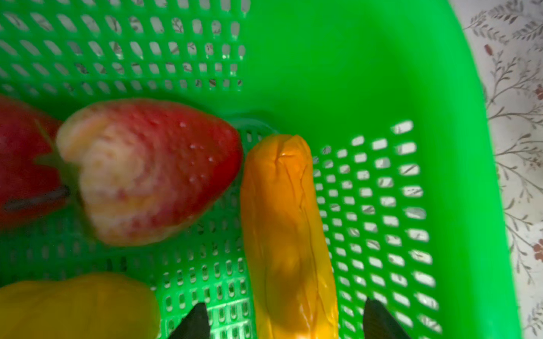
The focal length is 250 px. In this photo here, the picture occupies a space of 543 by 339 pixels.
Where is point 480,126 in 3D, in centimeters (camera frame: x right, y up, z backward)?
(6.6, 1.3, -7.6)

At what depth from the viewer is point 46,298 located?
0.099 m

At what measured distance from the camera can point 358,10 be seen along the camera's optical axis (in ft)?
0.271

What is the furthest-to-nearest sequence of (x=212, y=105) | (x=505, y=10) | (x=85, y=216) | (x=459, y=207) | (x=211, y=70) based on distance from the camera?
(x=505, y=10) → (x=212, y=105) → (x=211, y=70) → (x=85, y=216) → (x=459, y=207)

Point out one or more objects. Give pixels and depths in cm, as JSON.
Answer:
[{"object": "basket", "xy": [355, 41], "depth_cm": 9.0}, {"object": "orange fruit", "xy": [284, 237], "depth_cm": 11.5}]

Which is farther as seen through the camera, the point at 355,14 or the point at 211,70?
the point at 211,70

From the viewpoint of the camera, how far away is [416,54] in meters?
0.080

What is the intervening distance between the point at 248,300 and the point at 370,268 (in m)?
0.076

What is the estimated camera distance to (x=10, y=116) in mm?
106

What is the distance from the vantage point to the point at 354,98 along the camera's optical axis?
0.106 metres

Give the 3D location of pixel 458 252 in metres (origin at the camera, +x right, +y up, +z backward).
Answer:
(0.059, -0.024, -0.077)

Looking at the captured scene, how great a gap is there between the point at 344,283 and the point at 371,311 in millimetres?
47

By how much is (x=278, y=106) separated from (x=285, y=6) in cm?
6.0

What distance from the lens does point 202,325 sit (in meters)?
0.089

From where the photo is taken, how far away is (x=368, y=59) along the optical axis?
0.091m

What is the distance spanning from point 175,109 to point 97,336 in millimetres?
84

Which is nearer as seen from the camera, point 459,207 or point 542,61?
point 459,207

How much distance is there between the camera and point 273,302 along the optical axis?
0.118 metres
